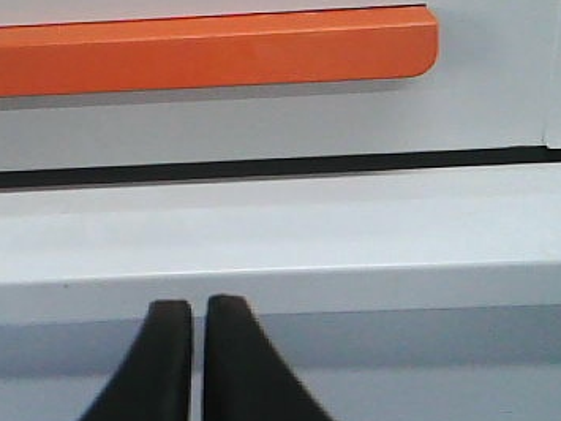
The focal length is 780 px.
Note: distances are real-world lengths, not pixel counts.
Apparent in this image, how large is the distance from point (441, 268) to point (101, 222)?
0.134 metres

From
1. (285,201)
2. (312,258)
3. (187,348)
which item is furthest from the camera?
(285,201)

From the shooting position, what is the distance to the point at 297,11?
0.314 m

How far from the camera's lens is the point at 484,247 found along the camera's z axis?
0.305 metres

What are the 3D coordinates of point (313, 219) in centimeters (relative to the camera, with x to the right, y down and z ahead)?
(1.3, 0.3, 32.1)

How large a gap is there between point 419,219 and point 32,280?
154mm

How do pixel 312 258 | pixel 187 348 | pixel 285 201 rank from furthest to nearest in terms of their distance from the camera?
pixel 285 201 → pixel 312 258 → pixel 187 348

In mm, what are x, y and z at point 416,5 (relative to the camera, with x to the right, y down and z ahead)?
(53, -81, 313)

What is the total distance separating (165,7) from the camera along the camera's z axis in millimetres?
306

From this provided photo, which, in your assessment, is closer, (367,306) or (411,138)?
(367,306)

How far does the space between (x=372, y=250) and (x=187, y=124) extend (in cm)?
9.3

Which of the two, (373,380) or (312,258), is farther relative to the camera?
(373,380)

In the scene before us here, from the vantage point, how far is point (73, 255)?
0.302 m

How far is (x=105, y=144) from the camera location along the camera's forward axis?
0.331m

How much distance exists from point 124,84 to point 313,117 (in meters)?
0.082

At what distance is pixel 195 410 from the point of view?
0.112 m

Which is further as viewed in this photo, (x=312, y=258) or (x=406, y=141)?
(x=406, y=141)

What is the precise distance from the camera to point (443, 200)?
1.091ft

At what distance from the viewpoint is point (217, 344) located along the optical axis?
0.333 ft

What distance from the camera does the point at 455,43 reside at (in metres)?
0.322

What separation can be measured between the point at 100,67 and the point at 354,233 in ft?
0.389

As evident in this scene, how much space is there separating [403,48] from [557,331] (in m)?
0.124

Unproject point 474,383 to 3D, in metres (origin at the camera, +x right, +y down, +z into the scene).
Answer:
(0.079, 0.071, 0.340)
